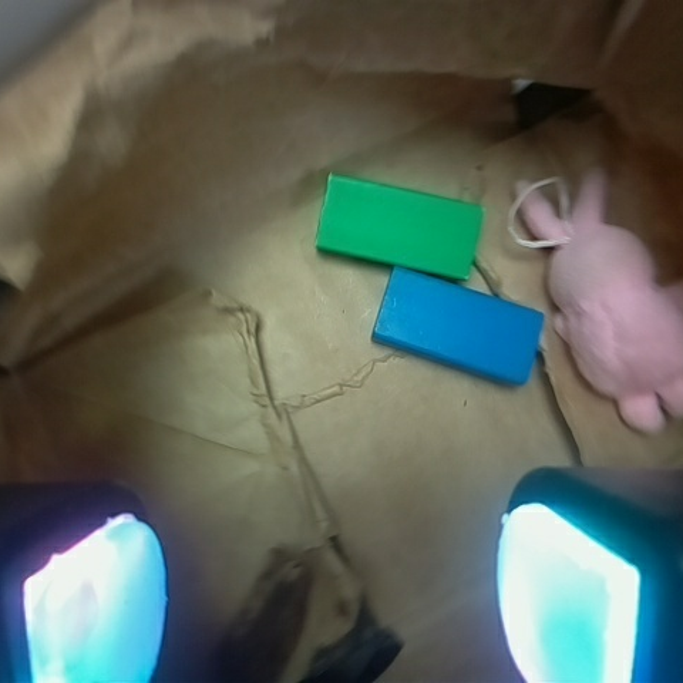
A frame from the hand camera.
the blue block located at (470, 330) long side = 6.0 centimetres.
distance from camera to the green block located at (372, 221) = 18.1 centimetres.
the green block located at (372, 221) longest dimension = 6.1 centimetres.
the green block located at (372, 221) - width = 2.9 centimetres.
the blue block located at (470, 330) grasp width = 3.0 centimetres.
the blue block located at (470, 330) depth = 17.8 centimetres.
